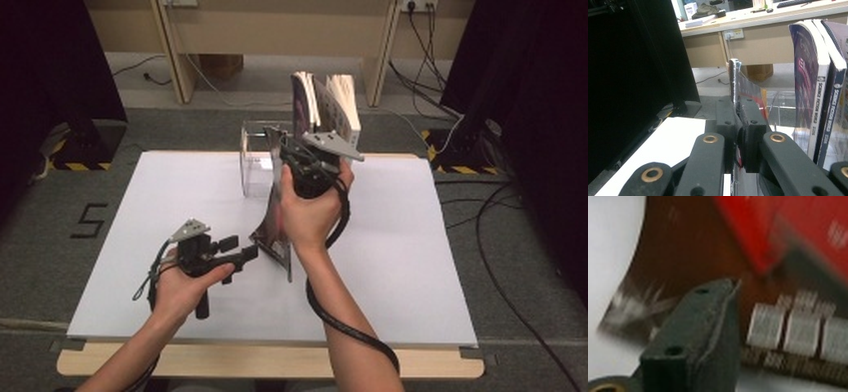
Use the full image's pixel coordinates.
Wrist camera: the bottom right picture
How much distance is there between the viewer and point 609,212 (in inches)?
11.58

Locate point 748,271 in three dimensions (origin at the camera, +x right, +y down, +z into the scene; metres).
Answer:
(0.013, -0.009, 0.188)

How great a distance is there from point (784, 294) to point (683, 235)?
53 mm

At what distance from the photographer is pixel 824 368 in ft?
0.570

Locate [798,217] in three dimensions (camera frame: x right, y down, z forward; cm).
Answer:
(3.3, -3.1, 17.5)

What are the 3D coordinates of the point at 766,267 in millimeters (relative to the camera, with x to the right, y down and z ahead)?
(21, -11, 184)

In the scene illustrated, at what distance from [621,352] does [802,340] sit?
9.8cm

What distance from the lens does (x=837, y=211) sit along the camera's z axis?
0.167 m

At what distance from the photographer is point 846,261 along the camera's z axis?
0.553 ft

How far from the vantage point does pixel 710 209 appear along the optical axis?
0.636 feet

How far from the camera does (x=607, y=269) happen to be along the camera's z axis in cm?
26.4

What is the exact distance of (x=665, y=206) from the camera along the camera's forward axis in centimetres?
20.3

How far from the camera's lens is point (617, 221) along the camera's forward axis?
0.953 ft

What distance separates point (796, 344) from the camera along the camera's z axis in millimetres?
178
